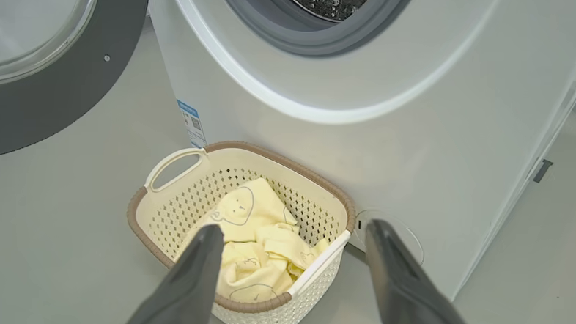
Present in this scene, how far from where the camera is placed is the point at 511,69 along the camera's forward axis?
27.7cm

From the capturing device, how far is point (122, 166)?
78.1 centimetres

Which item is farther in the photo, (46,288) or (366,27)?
(46,288)

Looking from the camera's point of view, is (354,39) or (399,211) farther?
(399,211)

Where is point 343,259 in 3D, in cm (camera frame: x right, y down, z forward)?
(8.8, 15.5, 56.7)

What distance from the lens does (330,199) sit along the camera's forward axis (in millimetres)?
504

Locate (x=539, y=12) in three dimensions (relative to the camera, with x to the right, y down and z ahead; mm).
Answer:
(172, -102, 248)

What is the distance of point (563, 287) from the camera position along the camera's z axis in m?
0.512

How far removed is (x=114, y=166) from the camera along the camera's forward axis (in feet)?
2.569

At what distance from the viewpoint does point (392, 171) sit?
42.0 cm

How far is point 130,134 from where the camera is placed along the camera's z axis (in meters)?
0.874

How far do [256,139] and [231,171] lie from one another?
0.230 feet

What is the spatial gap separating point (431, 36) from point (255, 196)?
333mm

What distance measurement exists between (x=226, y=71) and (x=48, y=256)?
1.423ft

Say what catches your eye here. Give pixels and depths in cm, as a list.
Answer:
- washing machine (415,107): 35.4 cm
- cream basket (149,216): 51.3 cm

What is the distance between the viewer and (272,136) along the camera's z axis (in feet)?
1.803

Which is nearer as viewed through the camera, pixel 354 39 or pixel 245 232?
pixel 354 39

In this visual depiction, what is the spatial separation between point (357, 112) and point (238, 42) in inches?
8.14
